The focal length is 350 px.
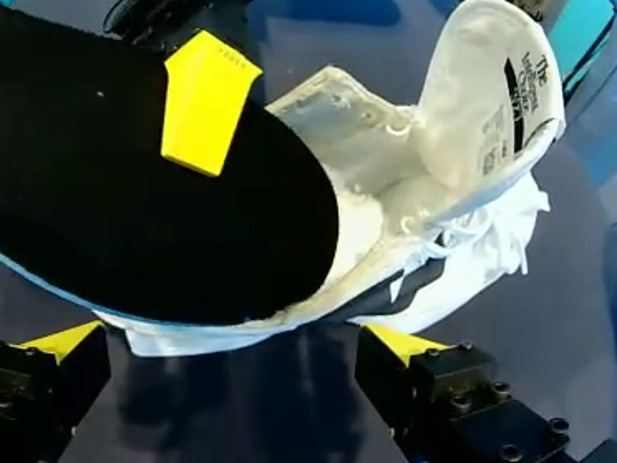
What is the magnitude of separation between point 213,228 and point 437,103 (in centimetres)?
10.6

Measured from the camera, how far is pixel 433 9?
1.234 ft

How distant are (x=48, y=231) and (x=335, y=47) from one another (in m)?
0.31

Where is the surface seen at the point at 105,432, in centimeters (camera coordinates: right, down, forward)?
(-11.1, 12.4, 15.8)

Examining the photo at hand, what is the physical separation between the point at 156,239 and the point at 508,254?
0.578 feet

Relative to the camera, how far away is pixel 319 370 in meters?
0.20

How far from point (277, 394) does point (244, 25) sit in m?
0.18

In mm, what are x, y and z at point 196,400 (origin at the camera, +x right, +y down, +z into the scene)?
(-59, 99, 178)

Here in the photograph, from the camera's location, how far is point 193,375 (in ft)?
0.60

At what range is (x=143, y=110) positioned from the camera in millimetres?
88

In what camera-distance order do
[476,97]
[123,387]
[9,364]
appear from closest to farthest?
[9,364], [476,97], [123,387]

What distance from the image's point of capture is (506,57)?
0.311ft

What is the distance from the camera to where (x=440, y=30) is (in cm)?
35.4

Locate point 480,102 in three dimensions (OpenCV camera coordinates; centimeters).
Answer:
(6.8, -4.6, 11.6)

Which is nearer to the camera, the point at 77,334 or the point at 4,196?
the point at 4,196

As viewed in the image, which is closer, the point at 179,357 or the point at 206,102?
the point at 206,102

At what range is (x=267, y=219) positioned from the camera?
0.12 meters

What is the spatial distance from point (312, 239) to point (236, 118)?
0.05m

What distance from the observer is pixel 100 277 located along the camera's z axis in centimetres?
7.3

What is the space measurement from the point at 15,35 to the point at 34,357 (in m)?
0.09

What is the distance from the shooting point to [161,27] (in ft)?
0.42

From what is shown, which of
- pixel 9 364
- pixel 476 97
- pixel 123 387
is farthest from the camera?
pixel 123 387

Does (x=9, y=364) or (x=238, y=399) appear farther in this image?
(x=238, y=399)
